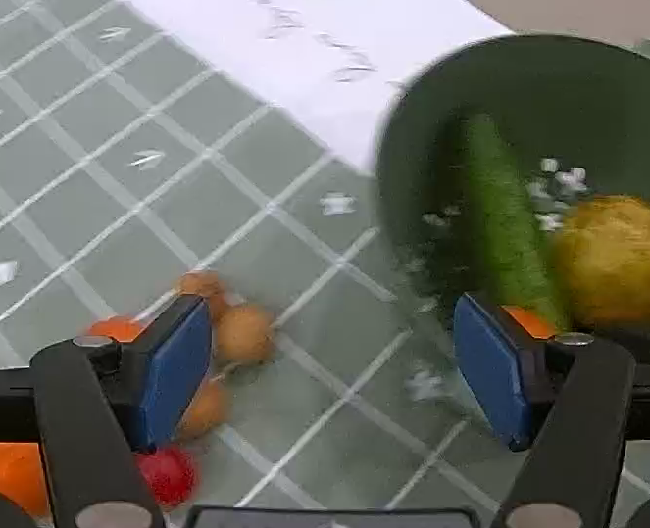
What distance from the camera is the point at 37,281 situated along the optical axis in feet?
1.123

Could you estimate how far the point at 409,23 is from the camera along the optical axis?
44.5 centimetres

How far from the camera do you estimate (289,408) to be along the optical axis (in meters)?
0.320

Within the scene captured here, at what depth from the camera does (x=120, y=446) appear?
0.080 m

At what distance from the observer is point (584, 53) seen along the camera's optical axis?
1.102ft

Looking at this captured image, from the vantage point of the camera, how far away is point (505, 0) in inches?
18.32

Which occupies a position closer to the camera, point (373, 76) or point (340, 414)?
point (340, 414)

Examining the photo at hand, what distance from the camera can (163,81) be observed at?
41.3 centimetres

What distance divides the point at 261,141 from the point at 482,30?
167 mm

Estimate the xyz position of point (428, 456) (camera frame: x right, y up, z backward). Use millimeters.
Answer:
(45, -85, -311)

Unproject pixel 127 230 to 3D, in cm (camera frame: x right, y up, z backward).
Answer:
(-9.9, 1.5, -36.0)

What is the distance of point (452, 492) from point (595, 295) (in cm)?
10.5

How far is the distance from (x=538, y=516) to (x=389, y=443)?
25.2cm

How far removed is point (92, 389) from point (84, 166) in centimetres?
31.1

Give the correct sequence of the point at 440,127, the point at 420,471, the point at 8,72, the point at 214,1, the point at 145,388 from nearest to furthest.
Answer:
the point at 145,388 < the point at 420,471 < the point at 440,127 < the point at 8,72 < the point at 214,1

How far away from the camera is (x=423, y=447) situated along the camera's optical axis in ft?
1.025

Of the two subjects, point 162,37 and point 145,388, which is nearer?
point 145,388

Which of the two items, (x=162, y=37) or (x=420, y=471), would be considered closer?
(x=420, y=471)

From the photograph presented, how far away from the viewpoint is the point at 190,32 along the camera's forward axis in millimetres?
435

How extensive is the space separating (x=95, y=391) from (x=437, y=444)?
0.799 ft

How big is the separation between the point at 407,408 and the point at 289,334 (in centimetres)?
6.4

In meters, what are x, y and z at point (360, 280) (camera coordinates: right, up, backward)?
(0.017, -0.008, -0.353)

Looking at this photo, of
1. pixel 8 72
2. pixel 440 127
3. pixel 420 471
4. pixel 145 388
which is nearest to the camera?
pixel 145 388
